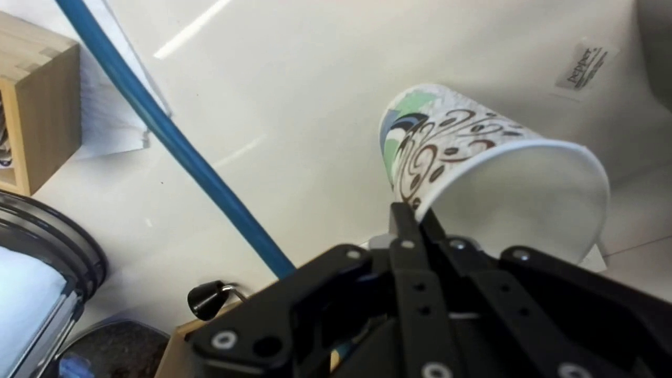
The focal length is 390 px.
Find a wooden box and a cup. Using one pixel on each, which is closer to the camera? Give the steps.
Wooden box: pixel (38, 53), depth ≈ 22.6 cm
Cup: pixel (470, 153), depth ≈ 14.7 cm
Depths: 14.7 < 22.6
Closer: cup
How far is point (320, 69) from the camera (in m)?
0.255
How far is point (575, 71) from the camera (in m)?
0.250
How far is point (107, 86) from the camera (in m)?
0.268
